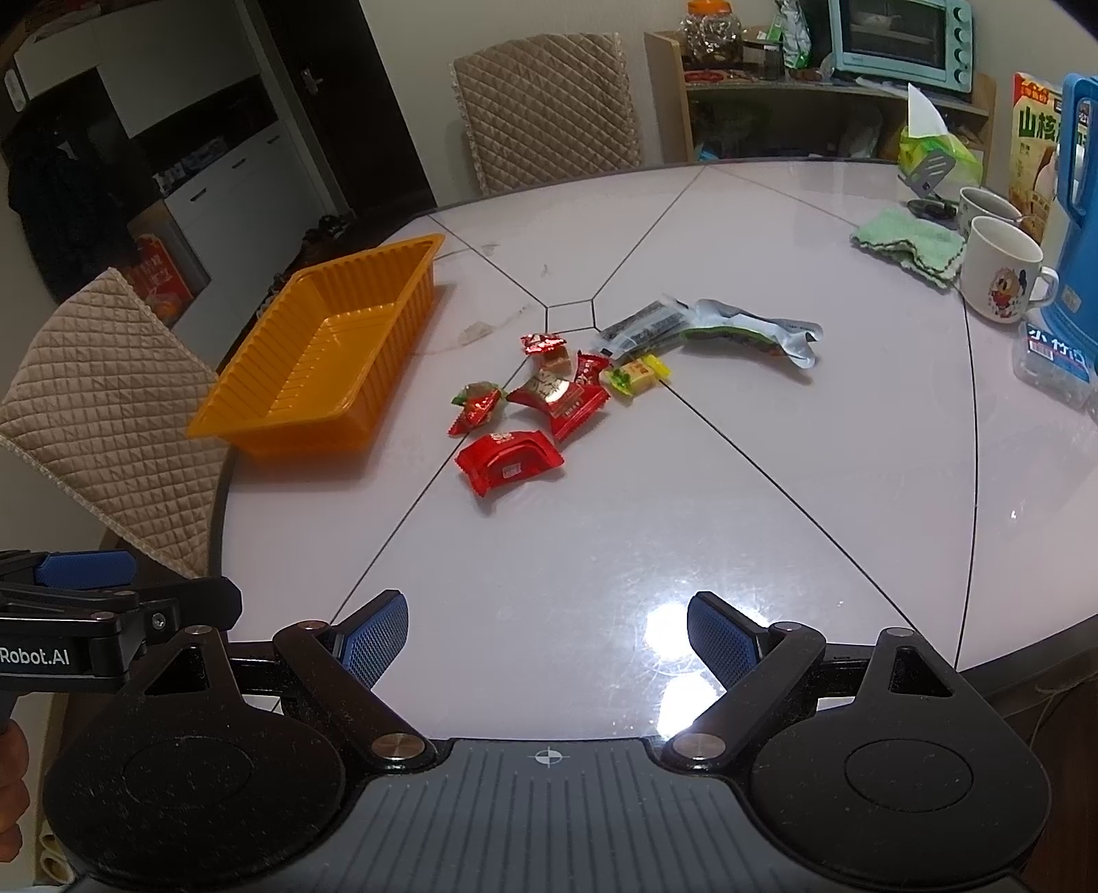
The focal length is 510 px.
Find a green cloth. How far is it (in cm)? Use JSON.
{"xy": [928, 249], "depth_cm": 39.0}
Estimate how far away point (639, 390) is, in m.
0.383
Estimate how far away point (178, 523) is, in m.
0.838
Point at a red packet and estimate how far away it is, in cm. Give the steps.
Position in the image: (497, 460)
Edges: (465, 472), (548, 440)
Size in pixels = sqrt((548 - 465)^2 + (472 - 440)^2) = 89 px
Actual size ≈ 6.1 cm
Depth = focal length * actual size / size in pixels = 510 * 6.1 / 89 = 35.0 cm
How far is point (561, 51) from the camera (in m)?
0.922
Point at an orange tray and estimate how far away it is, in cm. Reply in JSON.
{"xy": [318, 367], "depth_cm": 51.9}
